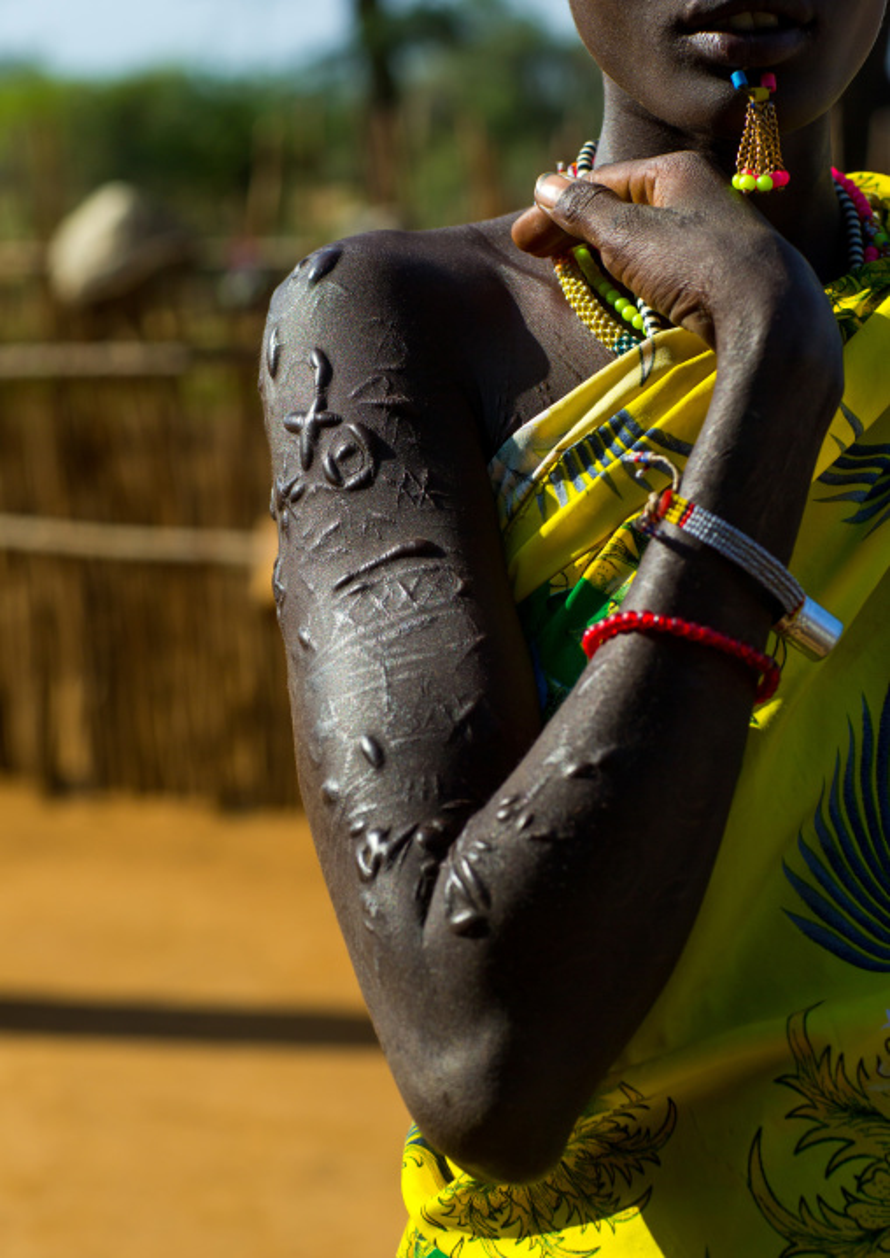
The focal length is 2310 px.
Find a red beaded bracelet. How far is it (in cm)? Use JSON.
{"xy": [692, 635], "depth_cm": 75.2}
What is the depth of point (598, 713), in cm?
75.6
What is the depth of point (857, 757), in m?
0.839
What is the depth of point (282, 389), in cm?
85.0
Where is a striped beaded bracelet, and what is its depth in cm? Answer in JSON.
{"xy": [745, 556], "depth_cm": 76.0}
